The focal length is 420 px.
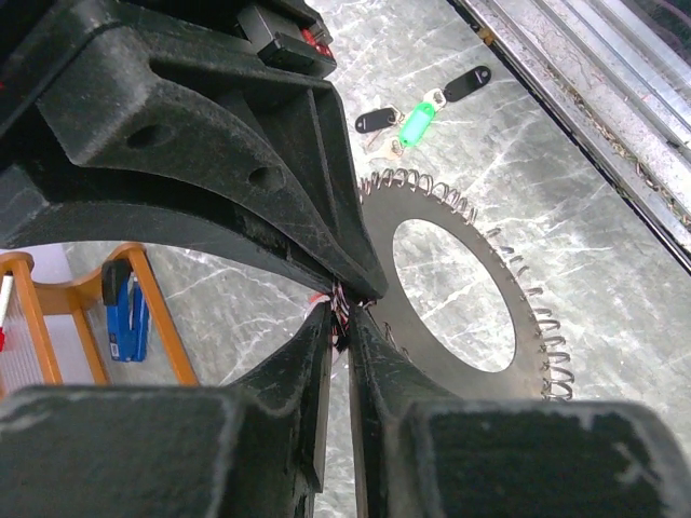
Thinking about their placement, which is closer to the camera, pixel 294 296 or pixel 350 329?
pixel 350 329

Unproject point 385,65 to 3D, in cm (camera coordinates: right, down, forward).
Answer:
(4.6, -22.0, 47.2)

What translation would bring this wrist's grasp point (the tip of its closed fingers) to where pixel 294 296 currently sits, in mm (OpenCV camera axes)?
(-63, 23, 366)

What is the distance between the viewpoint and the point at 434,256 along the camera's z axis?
0.437 meters

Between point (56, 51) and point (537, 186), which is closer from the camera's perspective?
point (56, 51)

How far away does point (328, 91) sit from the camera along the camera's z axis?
0.480 ft

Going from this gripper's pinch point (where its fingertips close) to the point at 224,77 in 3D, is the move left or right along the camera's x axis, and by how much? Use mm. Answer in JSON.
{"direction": "left", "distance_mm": 27}

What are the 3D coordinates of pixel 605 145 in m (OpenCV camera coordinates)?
(0.230, -0.103, 0.370)

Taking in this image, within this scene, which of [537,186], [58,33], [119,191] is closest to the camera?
[58,33]

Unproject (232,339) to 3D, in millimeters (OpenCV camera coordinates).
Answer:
(-148, 102, 558)

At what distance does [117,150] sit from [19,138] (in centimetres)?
2.0

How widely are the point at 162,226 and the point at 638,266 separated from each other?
15.21 inches

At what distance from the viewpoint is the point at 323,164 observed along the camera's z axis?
135 mm

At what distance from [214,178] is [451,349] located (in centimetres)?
37.2

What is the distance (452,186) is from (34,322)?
0.502m

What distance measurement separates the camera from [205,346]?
1.902 ft

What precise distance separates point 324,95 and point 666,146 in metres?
0.346

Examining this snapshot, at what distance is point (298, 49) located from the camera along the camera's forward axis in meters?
0.118

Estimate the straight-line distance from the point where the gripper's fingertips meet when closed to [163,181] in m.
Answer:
0.076

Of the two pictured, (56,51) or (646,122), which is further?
(646,122)

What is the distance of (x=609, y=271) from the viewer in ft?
1.195

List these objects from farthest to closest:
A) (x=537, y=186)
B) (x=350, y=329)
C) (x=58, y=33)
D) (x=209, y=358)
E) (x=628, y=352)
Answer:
1. (x=209, y=358)
2. (x=537, y=186)
3. (x=628, y=352)
4. (x=350, y=329)
5. (x=58, y=33)

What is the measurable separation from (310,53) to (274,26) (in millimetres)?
18

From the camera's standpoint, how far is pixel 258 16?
10.5cm

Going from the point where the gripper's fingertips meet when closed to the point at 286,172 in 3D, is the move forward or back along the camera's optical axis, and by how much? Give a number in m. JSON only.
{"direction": "back", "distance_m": 0.047}

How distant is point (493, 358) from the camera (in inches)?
15.96

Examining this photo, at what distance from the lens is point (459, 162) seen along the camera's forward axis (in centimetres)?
42.9
